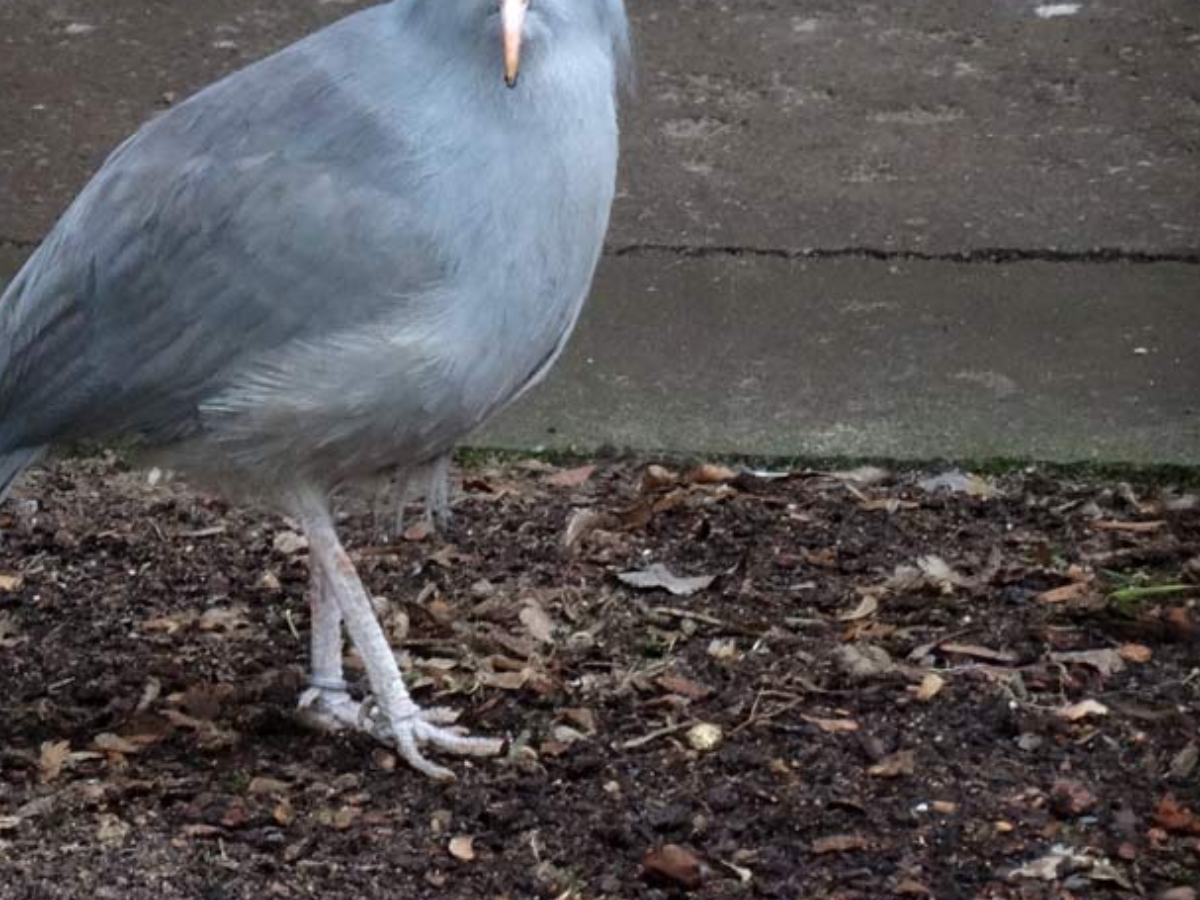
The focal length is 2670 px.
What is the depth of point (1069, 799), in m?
3.857
